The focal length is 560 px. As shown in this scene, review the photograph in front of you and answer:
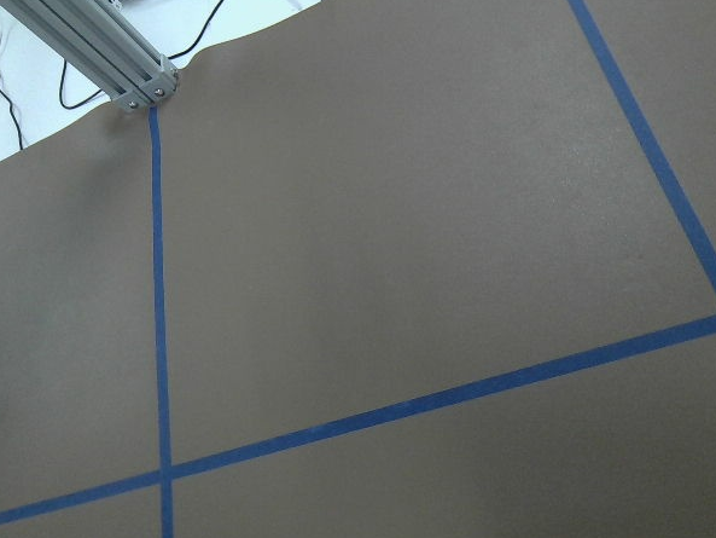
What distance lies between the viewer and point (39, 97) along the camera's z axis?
2.849ft

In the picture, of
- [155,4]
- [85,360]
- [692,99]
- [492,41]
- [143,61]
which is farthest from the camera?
[155,4]

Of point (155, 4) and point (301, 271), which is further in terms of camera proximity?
point (155, 4)

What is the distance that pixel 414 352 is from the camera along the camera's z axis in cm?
37.8

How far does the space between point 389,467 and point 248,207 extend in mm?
247

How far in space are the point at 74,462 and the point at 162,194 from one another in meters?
0.24

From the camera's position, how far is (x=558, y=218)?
1.227 ft

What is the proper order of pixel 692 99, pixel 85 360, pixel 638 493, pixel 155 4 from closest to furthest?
pixel 638 493
pixel 692 99
pixel 85 360
pixel 155 4

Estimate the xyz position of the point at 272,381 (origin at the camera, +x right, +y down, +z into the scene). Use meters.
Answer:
(-0.063, 0.083, 0.411)

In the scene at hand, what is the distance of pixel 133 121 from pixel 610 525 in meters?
0.55

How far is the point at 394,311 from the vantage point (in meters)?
0.39

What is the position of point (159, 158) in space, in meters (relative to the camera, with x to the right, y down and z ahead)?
(-0.195, -0.108, 0.547)

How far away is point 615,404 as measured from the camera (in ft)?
1.06

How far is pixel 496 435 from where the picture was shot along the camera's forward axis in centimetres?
34.0

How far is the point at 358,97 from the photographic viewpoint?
479 millimetres

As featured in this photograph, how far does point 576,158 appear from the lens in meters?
0.38

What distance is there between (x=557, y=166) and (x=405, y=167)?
112 mm

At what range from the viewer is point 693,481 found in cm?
29.5

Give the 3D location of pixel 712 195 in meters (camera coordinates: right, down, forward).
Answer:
(0.219, -0.045, 0.342)

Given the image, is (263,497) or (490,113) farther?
(490,113)

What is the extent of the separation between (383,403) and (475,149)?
198 millimetres

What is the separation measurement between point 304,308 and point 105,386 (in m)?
0.19

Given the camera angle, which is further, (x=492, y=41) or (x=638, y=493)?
(x=492, y=41)
